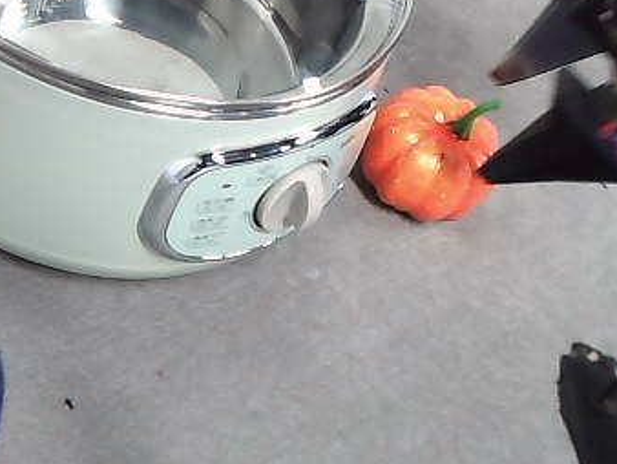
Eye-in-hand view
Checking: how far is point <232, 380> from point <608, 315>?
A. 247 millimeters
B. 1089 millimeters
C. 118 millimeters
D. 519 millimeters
A.
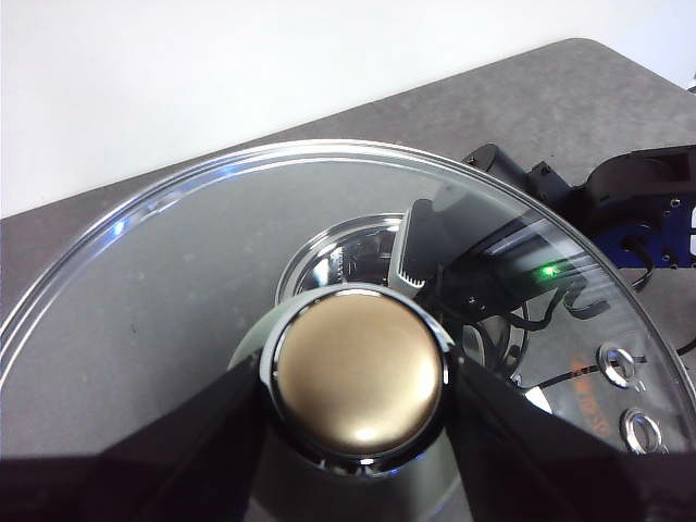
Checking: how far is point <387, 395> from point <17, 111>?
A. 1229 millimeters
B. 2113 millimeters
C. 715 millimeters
C.
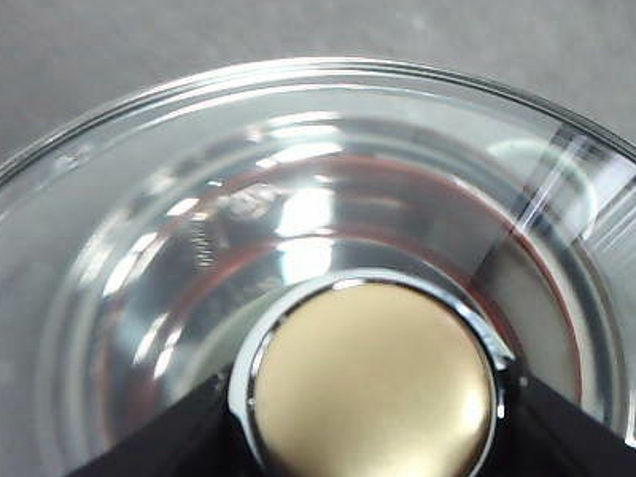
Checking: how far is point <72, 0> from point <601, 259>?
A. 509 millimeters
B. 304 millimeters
A.
